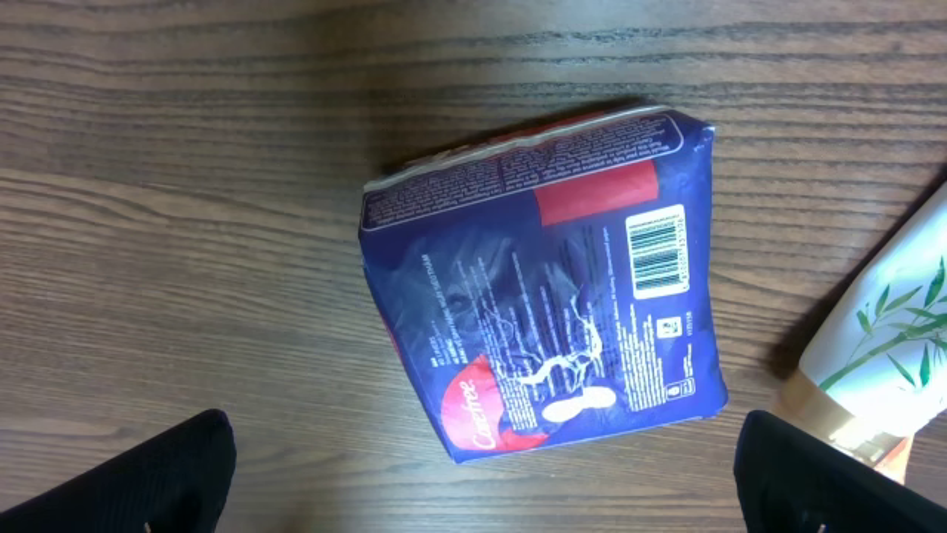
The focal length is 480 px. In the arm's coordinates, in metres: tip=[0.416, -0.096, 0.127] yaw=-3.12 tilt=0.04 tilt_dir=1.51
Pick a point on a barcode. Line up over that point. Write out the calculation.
Barcode: pixel (656, 228)
Spot straight below the gripper: (473, 262)
Offset right in the picture: about 0.058 m
Offset up in the picture: about 0.014 m
Picture right, in the arm's axes = (cos(yaw), sin(yaw)) = (cos(-3.12), sin(-3.12)) = (-1.000, -0.022)
Picture up, in the arm's axes = (-sin(yaw), cos(yaw)) = (0.022, -1.000)
Move = offset right * picture right + offset up * picture up = 0.058 * (-1.000, -0.022) + 0.014 * (0.022, -1.000) = (-0.058, -0.015) m
New position = tip + move = (0.416, -0.096) + (-0.058, -0.015) = (0.358, -0.111) m
Distance to move = sqrt((-0.058)^2 + (-0.015)^2) = 0.060 m
Lined up before the move (within 0.02 m)? 0.060 >= 0.02, so no
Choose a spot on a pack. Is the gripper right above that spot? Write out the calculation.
Pack: pixel (534, 234)
Spot straight below the gripper: (473, 262)
Offset right in the picture: about 0.020 m
Offset up in the picture: about 0.012 m
Picture right, in the arm's axes = (cos(yaw), sin(yaw)) = (cos(-3.12), sin(-3.12)) = (-1.000, -0.022)
Picture up, in the arm's axes = (-sin(yaw), cos(yaw)) = (0.022, -1.000)
Move = offset right * picture right + offset up * picture up = 0.020 * (-1.000, -0.022) + 0.012 * (0.022, -1.000) = (-0.020, -0.012) m
New position = tip + move = (0.416, -0.096) + (-0.020, -0.012) = (0.396, -0.108) m
Distance to move = sqrt((-0.020)^2 + (-0.012)^2) = 0.023 m
Lined up (within 0.02 m)? 0.023 >= 0.02, so no
